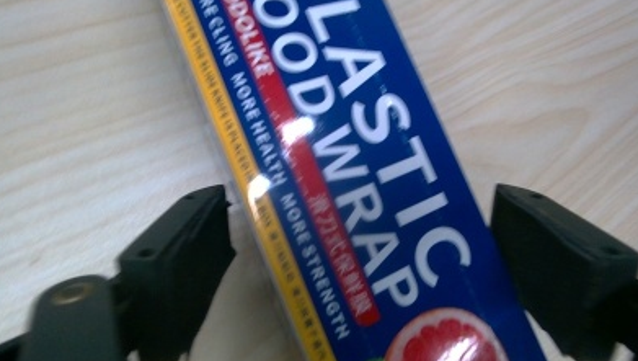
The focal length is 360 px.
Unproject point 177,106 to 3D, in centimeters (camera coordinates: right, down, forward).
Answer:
(-4.9, -2.6, 12.4)

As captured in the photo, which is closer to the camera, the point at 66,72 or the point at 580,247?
the point at 580,247

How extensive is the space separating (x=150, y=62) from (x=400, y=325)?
4.57 inches

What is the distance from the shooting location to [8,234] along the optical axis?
10.7 cm

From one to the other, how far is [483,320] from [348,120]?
0.059 meters

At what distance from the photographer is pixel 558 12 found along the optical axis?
0.553 ft

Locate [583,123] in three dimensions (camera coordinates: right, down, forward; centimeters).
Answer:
(12.3, -2.6, 16.1)

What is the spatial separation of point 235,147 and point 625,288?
0.082 m

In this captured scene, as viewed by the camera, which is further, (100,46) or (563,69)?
(563,69)

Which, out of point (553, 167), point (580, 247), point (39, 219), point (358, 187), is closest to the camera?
point (580, 247)

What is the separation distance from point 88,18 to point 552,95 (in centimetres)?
19.0

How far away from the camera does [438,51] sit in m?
0.150

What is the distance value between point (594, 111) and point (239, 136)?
171mm

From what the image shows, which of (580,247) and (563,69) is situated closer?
(580,247)

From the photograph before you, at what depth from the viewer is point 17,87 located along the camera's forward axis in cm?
11.4

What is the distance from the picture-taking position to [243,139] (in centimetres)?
8.3

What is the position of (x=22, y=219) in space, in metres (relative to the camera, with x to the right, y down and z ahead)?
(-0.090, 0.012, 0.109)

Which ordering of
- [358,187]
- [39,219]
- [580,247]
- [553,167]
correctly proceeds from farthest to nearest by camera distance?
[553,167]
[39,219]
[358,187]
[580,247]

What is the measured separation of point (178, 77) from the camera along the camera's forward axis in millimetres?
126

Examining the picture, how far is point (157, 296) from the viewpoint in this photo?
62 mm

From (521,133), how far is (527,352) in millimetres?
106

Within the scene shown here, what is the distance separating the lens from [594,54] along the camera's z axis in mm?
169

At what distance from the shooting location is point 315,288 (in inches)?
3.16
